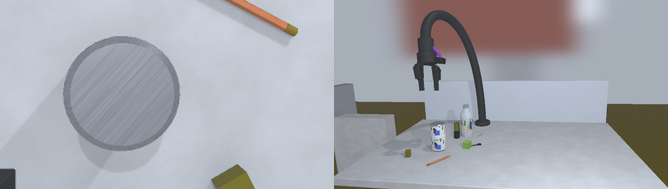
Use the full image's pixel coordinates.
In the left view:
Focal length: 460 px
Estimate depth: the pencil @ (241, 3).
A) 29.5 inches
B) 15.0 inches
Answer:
B
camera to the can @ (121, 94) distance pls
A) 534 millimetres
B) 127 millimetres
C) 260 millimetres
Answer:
C
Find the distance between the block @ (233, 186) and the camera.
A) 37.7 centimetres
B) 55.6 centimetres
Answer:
A
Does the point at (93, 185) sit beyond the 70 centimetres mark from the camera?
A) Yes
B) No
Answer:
B
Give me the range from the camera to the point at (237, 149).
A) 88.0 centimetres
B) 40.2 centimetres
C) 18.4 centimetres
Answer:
B
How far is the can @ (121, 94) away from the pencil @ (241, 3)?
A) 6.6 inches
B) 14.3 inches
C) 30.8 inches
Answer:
A
